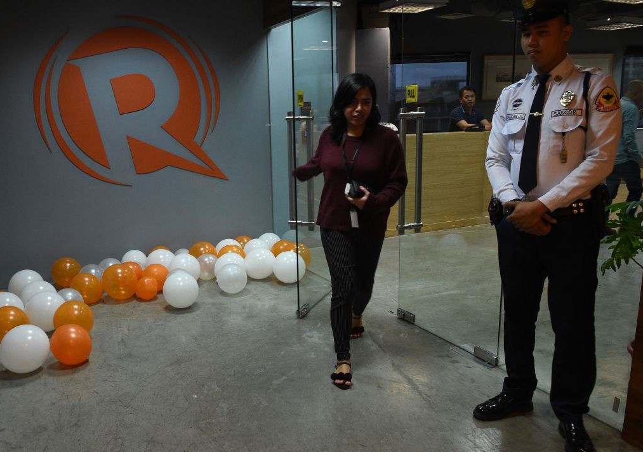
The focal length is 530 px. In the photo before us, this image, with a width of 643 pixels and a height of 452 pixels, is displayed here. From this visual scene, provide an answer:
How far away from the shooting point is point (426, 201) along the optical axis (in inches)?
136

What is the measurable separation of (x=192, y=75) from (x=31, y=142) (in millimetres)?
1495

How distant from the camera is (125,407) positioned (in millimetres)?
2644

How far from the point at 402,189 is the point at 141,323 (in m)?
2.11

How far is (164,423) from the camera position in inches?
98.5

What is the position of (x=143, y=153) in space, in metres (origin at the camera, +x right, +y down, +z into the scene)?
(-1.60, -0.65, 4.76)

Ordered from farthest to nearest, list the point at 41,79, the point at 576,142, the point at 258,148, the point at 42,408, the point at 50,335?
1. the point at 258,148
2. the point at 41,79
3. the point at 50,335
4. the point at 42,408
5. the point at 576,142

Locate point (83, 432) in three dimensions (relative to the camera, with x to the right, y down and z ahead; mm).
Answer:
(-1099, 952, 2442)

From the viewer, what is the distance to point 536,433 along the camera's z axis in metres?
2.36

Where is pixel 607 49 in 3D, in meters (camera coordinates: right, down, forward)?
(1.21, -0.75, 2.31)

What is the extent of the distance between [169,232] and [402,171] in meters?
2.85

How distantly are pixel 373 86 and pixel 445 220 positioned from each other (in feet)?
3.36

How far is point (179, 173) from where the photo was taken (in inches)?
195

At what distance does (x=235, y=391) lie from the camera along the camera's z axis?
2779 millimetres

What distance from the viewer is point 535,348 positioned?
114 inches

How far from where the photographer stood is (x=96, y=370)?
3.05m

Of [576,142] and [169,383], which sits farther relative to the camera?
[169,383]

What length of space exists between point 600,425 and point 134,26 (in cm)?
445

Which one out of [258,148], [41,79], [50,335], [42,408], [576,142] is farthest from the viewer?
[258,148]

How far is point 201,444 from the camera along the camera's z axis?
233 centimetres

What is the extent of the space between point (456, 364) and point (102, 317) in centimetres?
248

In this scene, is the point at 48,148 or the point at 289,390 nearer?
the point at 289,390

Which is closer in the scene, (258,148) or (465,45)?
(465,45)
